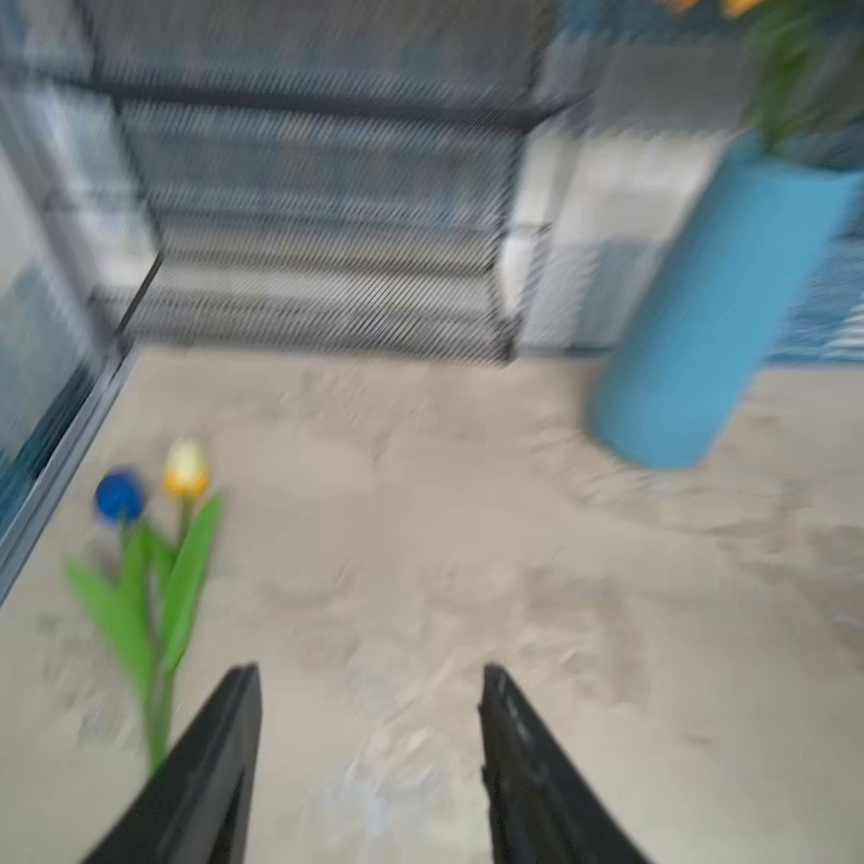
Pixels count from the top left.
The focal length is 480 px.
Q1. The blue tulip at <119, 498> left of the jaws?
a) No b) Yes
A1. b

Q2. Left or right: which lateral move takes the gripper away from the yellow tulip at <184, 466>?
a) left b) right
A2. b

